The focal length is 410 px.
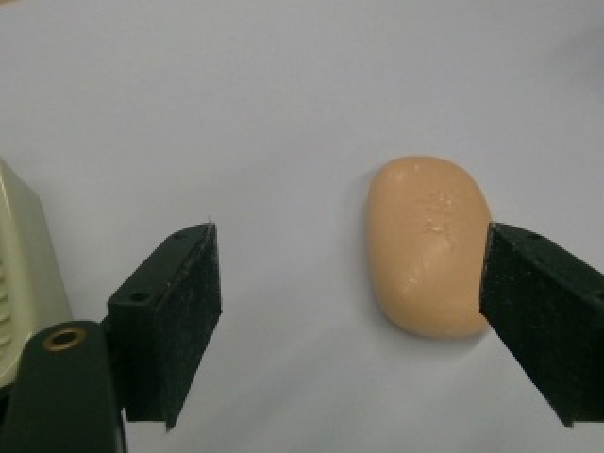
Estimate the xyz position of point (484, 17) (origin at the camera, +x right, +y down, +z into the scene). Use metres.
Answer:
(0.143, -0.164, 0.318)

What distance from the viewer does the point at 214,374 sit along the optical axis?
0.162 metres

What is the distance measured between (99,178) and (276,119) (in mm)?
103

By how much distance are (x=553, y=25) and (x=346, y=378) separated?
0.322 meters

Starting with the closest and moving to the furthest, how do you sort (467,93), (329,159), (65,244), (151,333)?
(151,333), (65,244), (329,159), (467,93)

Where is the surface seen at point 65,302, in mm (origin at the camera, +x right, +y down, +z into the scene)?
(-99, 32, 171)

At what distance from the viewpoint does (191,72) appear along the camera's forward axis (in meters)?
0.267

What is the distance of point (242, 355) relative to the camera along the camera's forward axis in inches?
6.55

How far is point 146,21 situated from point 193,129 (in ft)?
0.398

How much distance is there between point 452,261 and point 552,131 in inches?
5.60

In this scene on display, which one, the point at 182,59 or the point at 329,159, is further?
the point at 182,59

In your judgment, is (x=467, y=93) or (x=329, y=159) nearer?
(x=329, y=159)

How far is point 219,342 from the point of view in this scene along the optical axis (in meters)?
0.169

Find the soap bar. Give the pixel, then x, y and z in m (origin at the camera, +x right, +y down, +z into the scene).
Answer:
(427, 246), at (0.053, 0.008, 0.171)

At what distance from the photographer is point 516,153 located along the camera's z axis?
235 mm

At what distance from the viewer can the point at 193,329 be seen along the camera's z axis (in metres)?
0.082

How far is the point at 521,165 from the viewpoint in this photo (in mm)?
230

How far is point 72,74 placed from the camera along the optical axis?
26.2 cm
